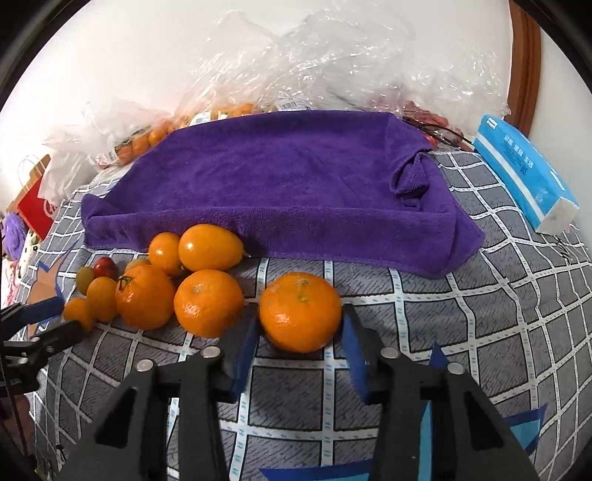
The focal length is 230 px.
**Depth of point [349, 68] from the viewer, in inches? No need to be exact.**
About 8 in

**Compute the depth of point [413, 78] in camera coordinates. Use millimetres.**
About 277 mm

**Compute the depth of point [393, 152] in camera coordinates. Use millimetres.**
About 200 mm

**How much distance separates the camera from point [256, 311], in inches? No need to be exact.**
About 4 in

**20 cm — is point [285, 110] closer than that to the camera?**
No

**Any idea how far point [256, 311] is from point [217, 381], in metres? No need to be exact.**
About 0.05 m

